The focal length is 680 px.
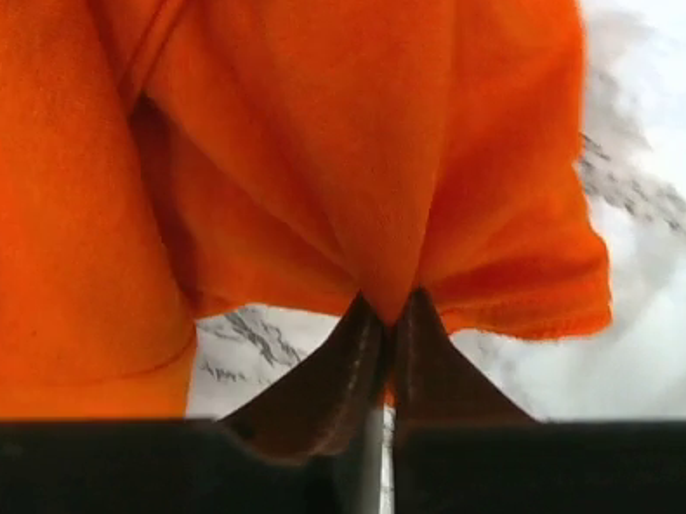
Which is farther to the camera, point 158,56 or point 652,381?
point 652,381

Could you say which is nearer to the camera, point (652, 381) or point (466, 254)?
point (466, 254)

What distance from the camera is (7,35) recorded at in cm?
12.5

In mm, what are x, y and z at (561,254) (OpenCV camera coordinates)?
(50, -1, 151)

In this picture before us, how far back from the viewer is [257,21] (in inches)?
5.09

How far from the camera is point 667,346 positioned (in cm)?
19.5

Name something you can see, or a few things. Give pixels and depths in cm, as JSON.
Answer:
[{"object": "cloth", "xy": [389, 308], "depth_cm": 13.0}]

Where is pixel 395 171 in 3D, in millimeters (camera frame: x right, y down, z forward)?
(10, -17, 134)

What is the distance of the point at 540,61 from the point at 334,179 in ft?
0.160

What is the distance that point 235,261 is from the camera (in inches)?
6.06

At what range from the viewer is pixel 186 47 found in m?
0.135

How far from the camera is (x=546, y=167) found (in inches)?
5.48

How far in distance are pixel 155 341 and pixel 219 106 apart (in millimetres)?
53

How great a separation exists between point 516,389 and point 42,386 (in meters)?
0.123

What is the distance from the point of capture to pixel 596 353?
0.634 ft

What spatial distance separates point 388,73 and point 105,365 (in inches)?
3.41

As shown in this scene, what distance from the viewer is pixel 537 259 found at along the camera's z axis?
0.494ft

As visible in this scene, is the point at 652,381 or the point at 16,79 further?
the point at 652,381
